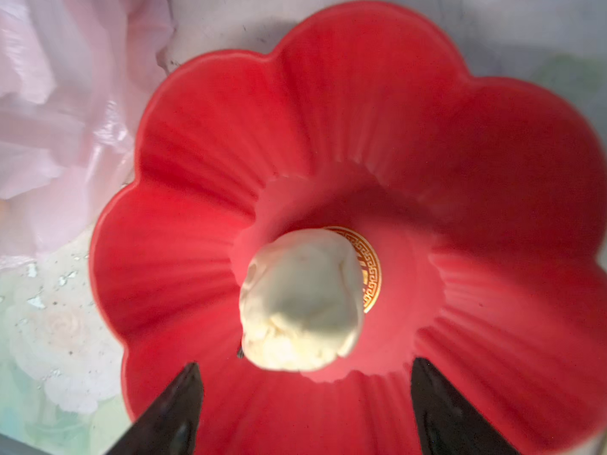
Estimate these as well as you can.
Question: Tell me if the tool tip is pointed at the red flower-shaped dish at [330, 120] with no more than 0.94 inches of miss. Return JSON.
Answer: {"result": false}

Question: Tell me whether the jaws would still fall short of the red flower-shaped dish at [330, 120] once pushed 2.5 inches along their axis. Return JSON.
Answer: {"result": true}

